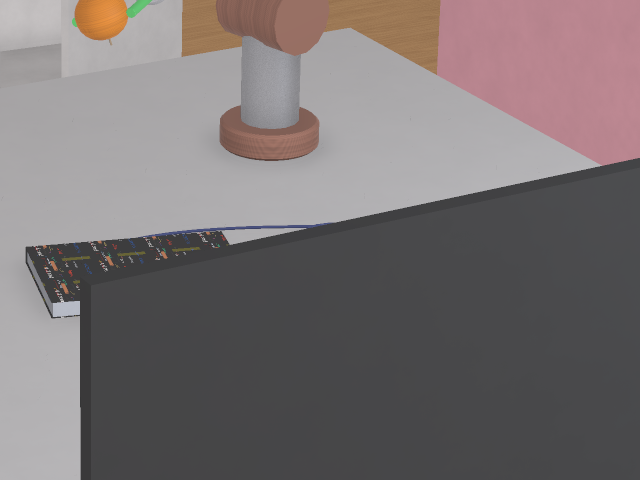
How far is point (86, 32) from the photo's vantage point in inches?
135.66

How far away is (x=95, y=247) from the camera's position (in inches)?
132.74

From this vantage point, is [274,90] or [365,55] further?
[365,55]

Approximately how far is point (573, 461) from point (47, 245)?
2.802 feet

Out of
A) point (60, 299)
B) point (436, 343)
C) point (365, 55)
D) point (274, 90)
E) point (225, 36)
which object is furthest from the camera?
point (225, 36)

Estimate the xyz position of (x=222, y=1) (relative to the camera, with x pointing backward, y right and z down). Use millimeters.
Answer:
(-3669, -124, -304)

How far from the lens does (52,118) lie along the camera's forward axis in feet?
12.502

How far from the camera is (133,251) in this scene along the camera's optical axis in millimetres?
3364

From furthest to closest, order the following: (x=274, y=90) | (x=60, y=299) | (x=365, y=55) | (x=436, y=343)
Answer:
1. (x=365, y=55)
2. (x=274, y=90)
3. (x=60, y=299)
4. (x=436, y=343)

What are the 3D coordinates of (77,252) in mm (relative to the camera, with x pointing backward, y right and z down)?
(-3357, -282, 15)

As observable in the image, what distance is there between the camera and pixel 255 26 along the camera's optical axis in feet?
11.938

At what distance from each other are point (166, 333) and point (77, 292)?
0.816 meters

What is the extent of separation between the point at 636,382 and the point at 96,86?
1353 mm

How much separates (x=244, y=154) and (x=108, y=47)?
1.078 meters

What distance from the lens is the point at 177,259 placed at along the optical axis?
2.446 meters

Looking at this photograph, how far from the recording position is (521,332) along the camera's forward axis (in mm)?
2668

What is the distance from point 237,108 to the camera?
3.767m

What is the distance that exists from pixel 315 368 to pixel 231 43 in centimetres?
351.0

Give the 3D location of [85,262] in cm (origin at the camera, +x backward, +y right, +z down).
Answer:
(-333.1, -27.1, 2.6)

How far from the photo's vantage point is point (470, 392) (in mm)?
2660

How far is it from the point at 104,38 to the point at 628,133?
838 mm

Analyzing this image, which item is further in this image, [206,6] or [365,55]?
[206,6]
